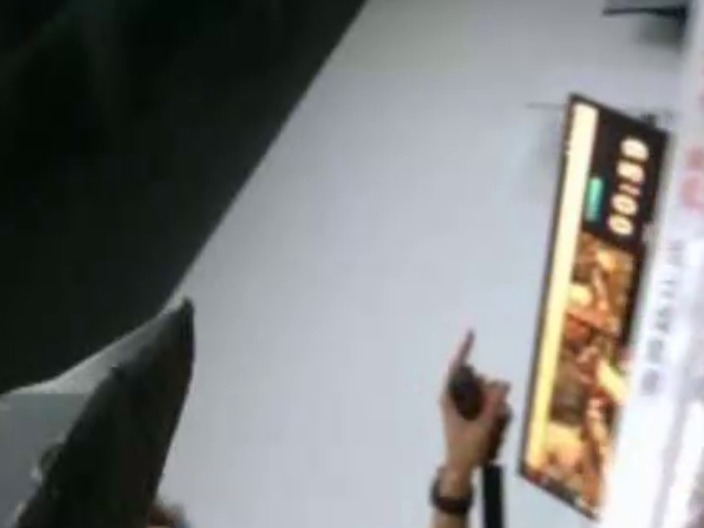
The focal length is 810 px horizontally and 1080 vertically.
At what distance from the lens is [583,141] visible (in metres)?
1.23

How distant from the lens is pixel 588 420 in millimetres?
1441

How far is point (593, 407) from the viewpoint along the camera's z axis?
1424 mm

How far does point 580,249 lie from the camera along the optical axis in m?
1.30

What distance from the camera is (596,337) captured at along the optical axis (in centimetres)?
135.5
